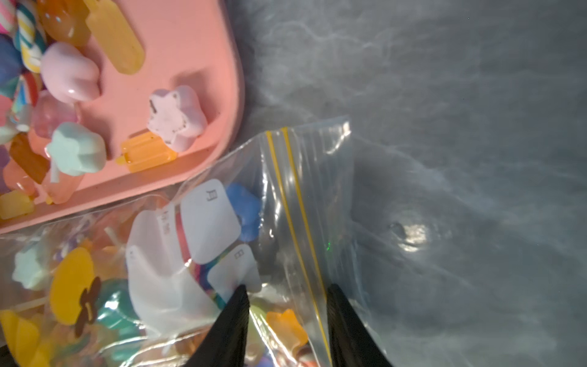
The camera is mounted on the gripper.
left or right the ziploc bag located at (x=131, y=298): Left.
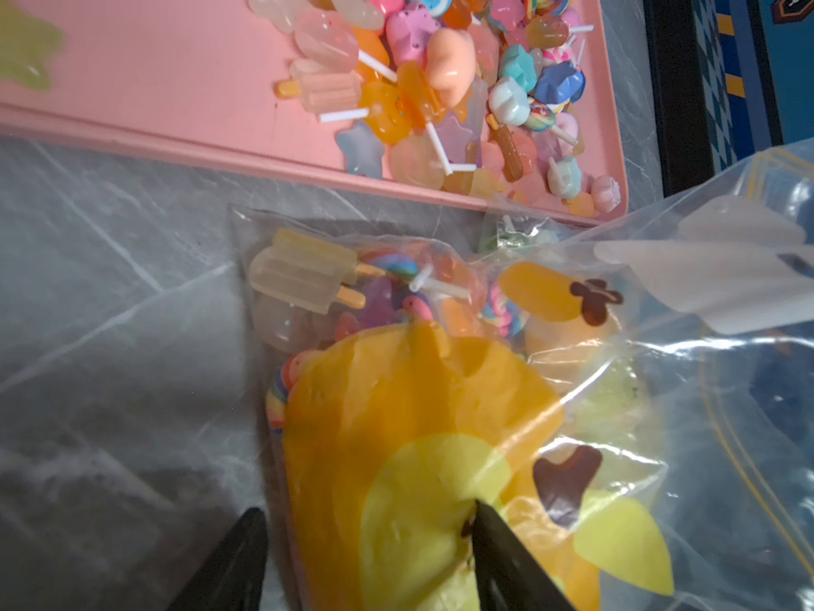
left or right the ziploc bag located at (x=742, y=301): Right.
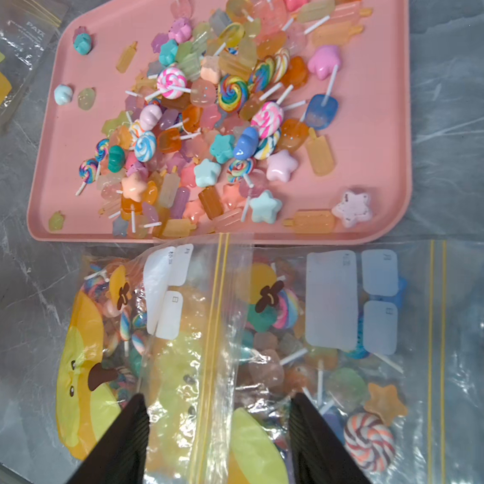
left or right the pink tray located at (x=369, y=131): Right.
